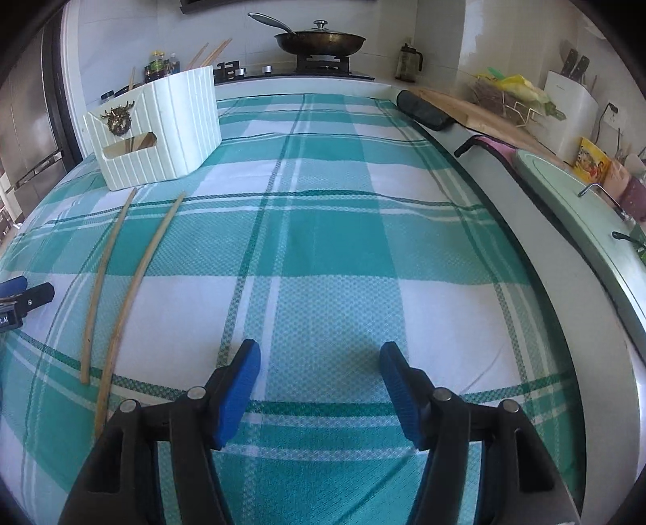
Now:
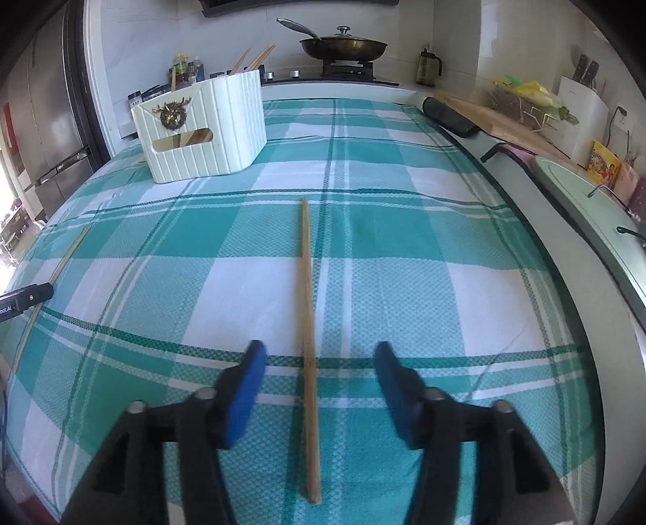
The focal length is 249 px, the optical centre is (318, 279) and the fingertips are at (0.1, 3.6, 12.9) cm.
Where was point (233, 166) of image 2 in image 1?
[179, 170]
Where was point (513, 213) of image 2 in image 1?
[490, 214]
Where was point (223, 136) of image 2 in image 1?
[166, 139]
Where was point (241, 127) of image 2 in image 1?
[187, 129]
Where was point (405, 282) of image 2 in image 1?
[341, 306]
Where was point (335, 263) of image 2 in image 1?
[260, 283]
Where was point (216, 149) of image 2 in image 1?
[161, 153]
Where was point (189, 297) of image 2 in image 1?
[115, 320]
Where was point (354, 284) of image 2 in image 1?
[278, 309]
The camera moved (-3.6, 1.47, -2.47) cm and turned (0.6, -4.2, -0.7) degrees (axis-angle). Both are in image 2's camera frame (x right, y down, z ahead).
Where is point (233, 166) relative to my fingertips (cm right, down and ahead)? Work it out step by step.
Same point in image 1: (179, 170)
Lens distortion: too large to triangulate
Depth ~ 26.7 cm
Right of the camera ~ -10.3 cm
Down from the camera ~ -13.7 cm
From the fingertips = (right, down, depth) - fingertips = (-10.3, -13.7, 26.7) - (0.1, 3.6, 12.9) = (-10.4, -17.3, 13.8) cm
Between the fingers? no
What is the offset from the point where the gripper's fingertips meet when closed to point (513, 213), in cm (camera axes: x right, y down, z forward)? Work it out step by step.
Same point in image 1: (490, 214)
Lens distortion: too large to triangulate
Depth ~ 20.9 cm
Right of the camera ~ 21.9 cm
Down from the camera ~ -7.4 cm
From the fingertips = (right, down, depth) - fingertips = (21.9, -7.4, 20.9) - (0.1, 3.6, 12.9) = (21.8, -11.0, 8.0) cm
Between the fingers? no
